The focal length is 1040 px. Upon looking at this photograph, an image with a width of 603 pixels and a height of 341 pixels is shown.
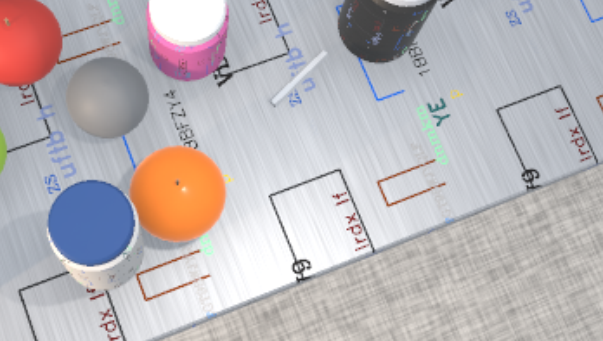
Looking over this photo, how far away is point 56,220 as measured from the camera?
0.723m

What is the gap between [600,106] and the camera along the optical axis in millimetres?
929

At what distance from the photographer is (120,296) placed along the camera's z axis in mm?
843

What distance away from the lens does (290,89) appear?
89.3cm

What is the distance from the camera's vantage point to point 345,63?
2.993 ft
